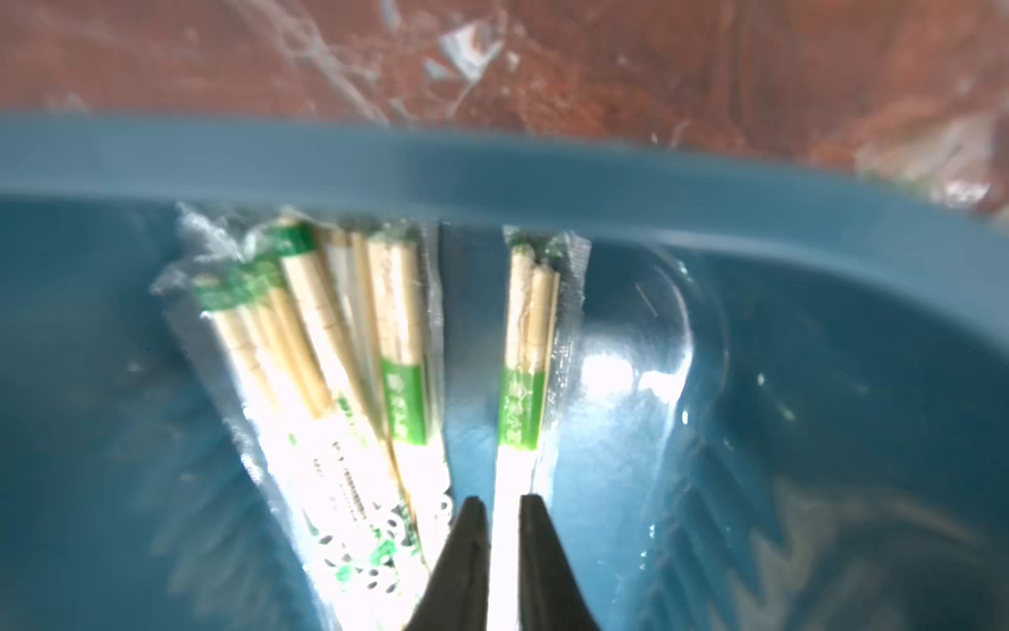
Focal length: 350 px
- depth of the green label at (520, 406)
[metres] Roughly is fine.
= 0.10
